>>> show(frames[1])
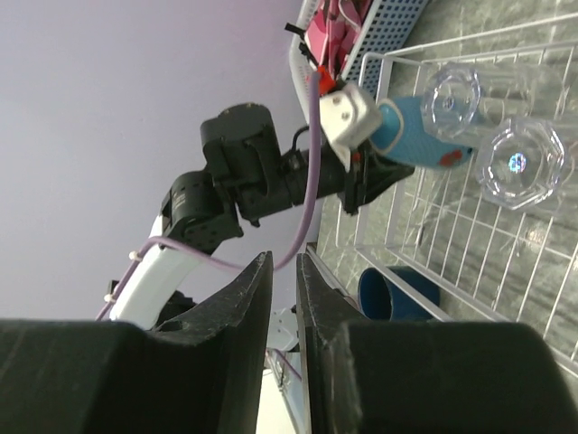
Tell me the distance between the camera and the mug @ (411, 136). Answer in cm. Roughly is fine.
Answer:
35 cm
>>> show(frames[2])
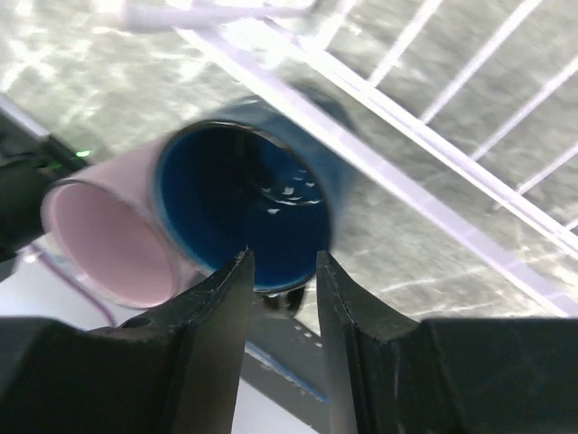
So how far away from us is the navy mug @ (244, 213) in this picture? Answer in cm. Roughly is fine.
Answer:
22 cm
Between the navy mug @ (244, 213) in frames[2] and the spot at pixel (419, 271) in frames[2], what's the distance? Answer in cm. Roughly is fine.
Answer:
13 cm
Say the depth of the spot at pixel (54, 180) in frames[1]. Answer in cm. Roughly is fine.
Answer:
72 cm
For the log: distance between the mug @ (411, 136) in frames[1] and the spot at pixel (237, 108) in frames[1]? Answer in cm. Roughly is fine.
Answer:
17 cm
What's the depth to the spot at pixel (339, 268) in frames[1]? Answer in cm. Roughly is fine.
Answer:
80 cm
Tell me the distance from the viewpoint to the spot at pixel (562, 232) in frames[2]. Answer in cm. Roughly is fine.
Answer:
20 cm
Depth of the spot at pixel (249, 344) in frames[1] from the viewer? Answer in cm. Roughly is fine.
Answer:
8 cm
